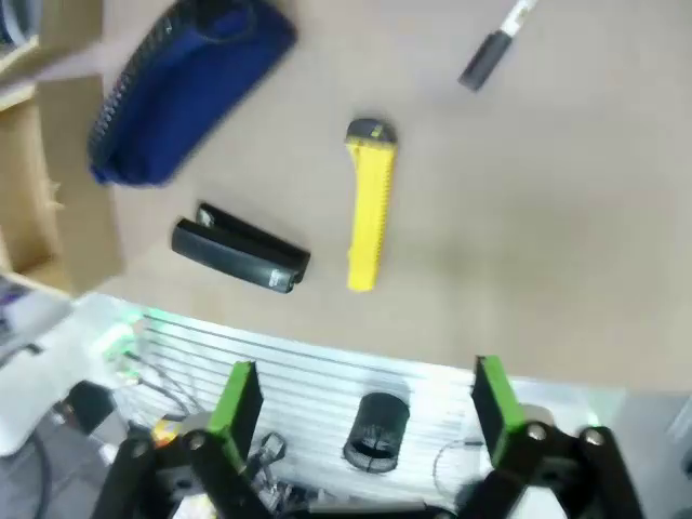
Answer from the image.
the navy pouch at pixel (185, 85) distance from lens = 248 mm
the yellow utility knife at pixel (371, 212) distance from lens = 294 mm
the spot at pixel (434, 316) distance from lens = 327 mm
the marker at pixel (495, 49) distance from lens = 219 mm
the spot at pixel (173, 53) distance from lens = 209 mm
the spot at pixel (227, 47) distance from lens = 224 mm
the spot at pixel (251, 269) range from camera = 314 mm
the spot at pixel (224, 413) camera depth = 107 mm
